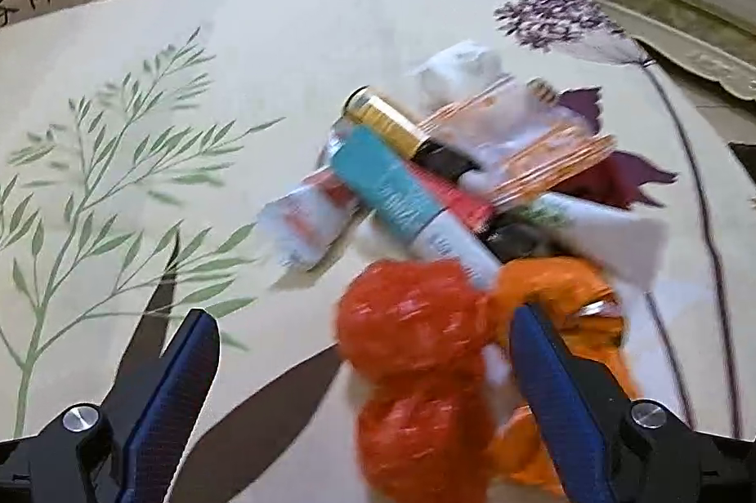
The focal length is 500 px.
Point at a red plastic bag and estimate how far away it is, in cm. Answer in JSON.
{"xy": [408, 317], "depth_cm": 12.9}
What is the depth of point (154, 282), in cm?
19.5
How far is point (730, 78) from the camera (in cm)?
123.5
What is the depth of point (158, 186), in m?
0.236
